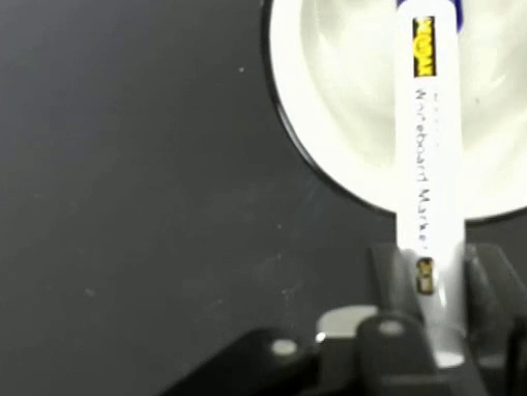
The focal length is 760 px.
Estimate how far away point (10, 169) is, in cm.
28.5
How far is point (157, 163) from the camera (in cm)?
28.3
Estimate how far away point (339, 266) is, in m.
0.296
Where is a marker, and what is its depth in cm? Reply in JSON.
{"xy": [429, 15], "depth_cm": 18.4}
